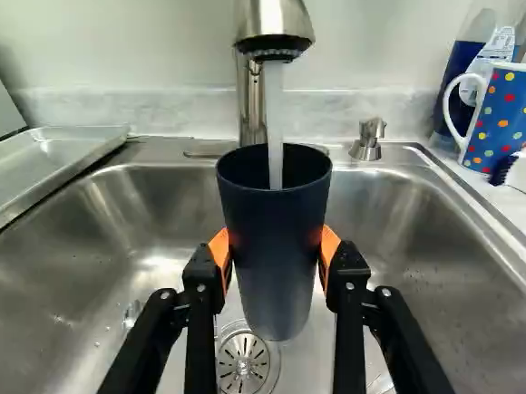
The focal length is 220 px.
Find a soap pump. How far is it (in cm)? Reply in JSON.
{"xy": [369, 139], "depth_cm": 35.5}
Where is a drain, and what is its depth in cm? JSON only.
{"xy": [244, 365], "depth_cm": 30.2}
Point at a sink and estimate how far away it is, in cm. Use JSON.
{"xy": [92, 240], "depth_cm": 34.7}
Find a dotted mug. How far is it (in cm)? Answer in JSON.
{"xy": [509, 113], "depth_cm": 27.2}
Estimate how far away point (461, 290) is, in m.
0.243
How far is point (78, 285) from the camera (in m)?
0.321
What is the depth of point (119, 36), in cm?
38.2
